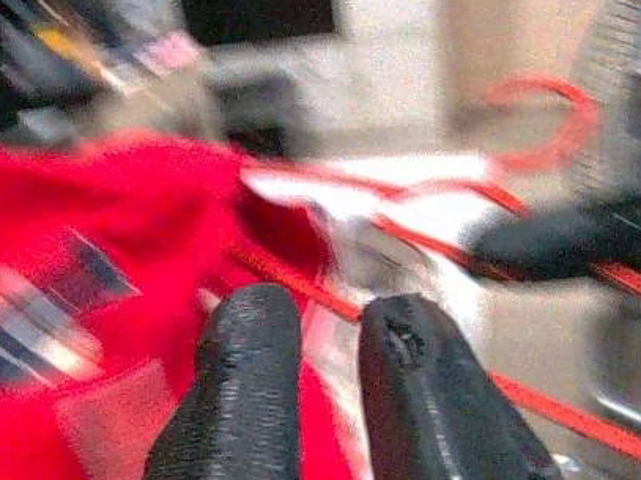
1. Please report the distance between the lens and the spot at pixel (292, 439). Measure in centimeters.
6.4 cm
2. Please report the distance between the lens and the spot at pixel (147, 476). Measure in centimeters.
6.4 cm
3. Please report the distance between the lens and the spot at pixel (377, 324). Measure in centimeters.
8.8 cm
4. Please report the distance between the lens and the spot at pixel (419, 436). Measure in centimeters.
6.5 cm
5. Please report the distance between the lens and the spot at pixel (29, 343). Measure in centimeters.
21.5 cm
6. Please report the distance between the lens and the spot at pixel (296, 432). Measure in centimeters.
6.6 cm
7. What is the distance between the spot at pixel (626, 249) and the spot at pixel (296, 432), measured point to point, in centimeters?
19.5 cm
